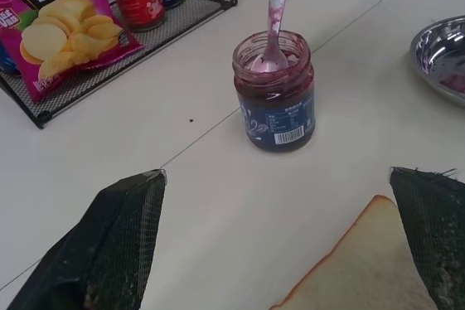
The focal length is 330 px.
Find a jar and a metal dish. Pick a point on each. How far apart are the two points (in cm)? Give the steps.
Jar: at (277, 99), depth: about 22.4 cm
Metal dish: at (464, 55), depth: about 30.6 cm
Gap across the image: about 19.1 cm
Depth gap = 30.6 - 22.4 = 8.2 cm
Distance = sqrt(gap across the image^2 + depth gap^2) = sqrt(19.1^2 + 8.2^2) = 20.8 cm
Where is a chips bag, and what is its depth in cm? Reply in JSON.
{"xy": [48, 7], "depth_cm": 31.2}
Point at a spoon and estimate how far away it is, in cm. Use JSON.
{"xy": [273, 60], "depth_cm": 22.1}
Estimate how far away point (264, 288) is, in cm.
19.6
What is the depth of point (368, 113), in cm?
28.3
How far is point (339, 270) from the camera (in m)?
0.185
